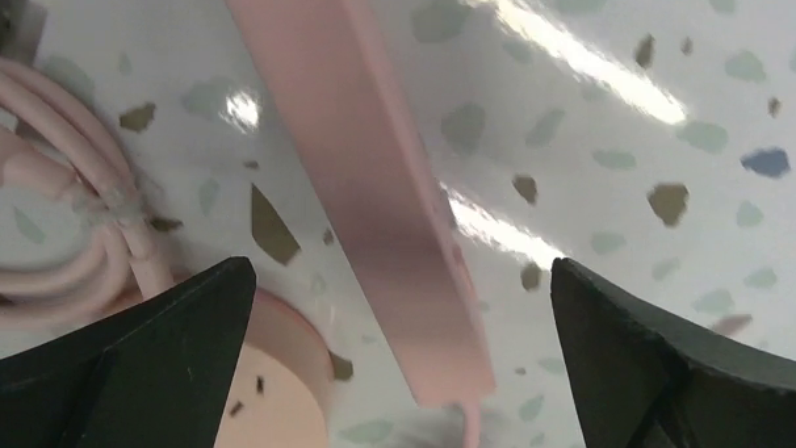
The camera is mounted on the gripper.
In the direction the gripper is pointing, how far off is the pink power strip seen at x=335, y=112 in centimeters?
1.5cm or so.
In which lateral direction, left or right, does the pink power strip seen at x=335, y=112 sit relative to the gripper?
Left, judging by the image.
